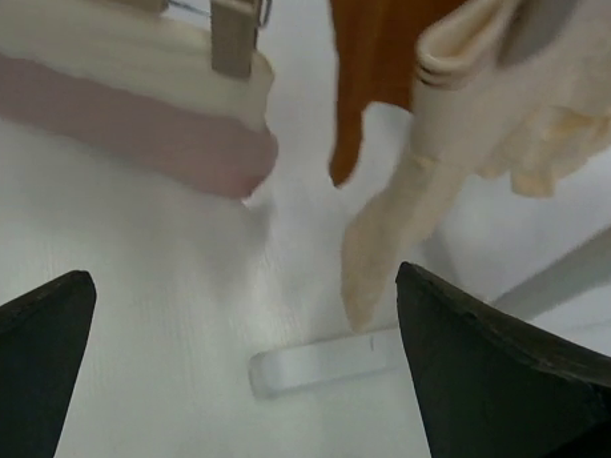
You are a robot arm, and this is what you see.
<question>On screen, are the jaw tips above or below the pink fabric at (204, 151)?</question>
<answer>In the photo, the jaw tips are below the pink fabric at (204, 151).</answer>
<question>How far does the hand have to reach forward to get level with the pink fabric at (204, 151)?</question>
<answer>19.4 cm ahead.</answer>
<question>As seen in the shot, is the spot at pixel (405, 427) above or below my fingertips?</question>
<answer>The spot at pixel (405, 427) appears below the fingertips in the shot.</answer>
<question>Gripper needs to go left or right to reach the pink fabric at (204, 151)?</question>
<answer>From what I can see, left.</answer>
